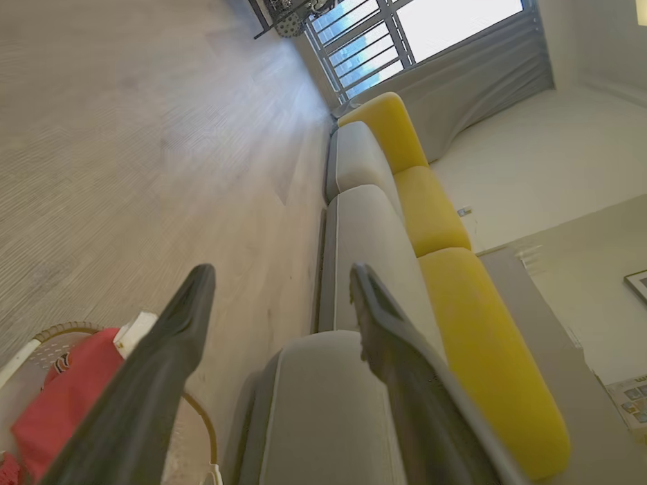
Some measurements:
(1) Is the clothing @ [71, 402] or is pixel [598, 454] the farther one from the camera? Use a full sentence.
Solution: Comparing pixel [598, 454] and the clothing @ [71, 402], the more distant object is pixel [598, 454].
(2) Is pixel [606, 356] or is pixel [344, 337] the farther one from the camera? Use a full sentence.
Solution: Comparing pixel [344, 337] and pixel [606, 356], the more distant object is pixel [606, 356].
(3) Is pixel [261, 403] or is pixel [39, 115] the farther one from the camera? Use a full sentence.
Solution: Comparing pixel [39, 115] and pixel [261, 403], the more distant object is pixel [261, 403].
(4) Is pixel [634, 275] or is pixel [511, 416] the farther one from the camera? Use a full sentence.
Solution: Comparing pixel [511, 416] and pixel [634, 275], the more distant object is pixel [634, 275].
(5) Report the point-to-point distance between pixel [634, 275] and the clothing @ [71, 402]. A rough figure will do. Use a full sentence.
Solution: The 3D distance between pixel [634, 275] and the clothing @ [71, 402] comes to 2.69 m.
(6) dist pixel [344, 337] to pixel [598, 454]? A rough figure will do. Use a full sentence.
Solution: The distance of pixel [344, 337] from pixel [598, 454] is about 1.22 m.
